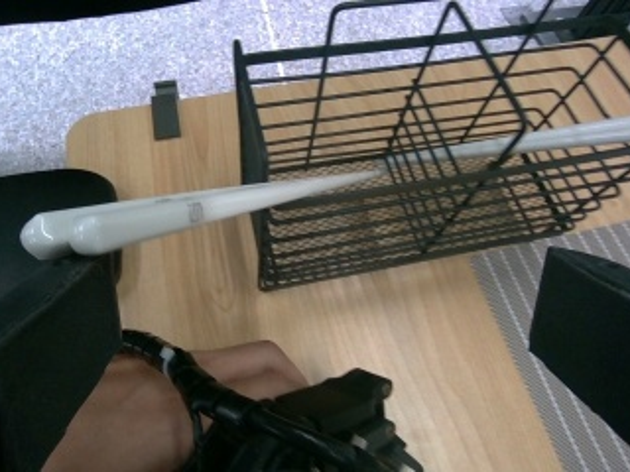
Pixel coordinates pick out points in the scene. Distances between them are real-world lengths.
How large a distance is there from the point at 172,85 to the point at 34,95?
1.00 metres

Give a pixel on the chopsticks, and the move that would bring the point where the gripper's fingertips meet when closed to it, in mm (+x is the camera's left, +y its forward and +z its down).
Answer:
(193, 209), offset (30, -10, -13)

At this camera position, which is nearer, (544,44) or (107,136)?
(107,136)

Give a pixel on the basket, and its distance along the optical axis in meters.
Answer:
(361, 240), 0.278 meters

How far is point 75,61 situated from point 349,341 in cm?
127.1

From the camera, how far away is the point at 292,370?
215mm

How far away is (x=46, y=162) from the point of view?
1014 mm

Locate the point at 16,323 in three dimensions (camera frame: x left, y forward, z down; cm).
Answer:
(4.0, 5.4, 1.2)

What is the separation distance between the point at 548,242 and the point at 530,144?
0.11 m

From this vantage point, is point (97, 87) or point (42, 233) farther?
point (97, 87)

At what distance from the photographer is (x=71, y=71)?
1149 mm

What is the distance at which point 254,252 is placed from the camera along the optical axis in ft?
0.95

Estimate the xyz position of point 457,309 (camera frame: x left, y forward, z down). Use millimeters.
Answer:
(-93, 288, 49)

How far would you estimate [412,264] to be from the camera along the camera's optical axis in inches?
11.82

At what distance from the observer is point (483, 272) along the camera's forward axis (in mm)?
302

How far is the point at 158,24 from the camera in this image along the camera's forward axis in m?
1.26

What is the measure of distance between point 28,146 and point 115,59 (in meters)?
0.35

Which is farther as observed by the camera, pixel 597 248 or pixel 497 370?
pixel 597 248

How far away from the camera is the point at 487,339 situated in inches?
11.07
